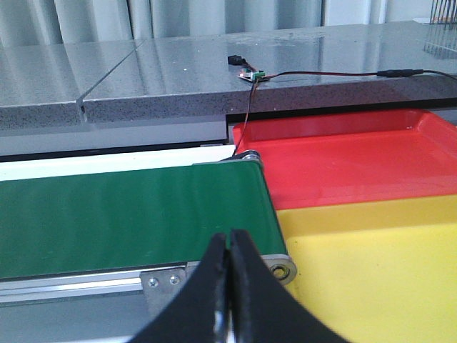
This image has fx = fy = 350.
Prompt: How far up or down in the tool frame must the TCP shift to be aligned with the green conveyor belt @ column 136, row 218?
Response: Down 0.083 m

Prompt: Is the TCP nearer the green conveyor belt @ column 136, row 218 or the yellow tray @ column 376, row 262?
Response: The green conveyor belt

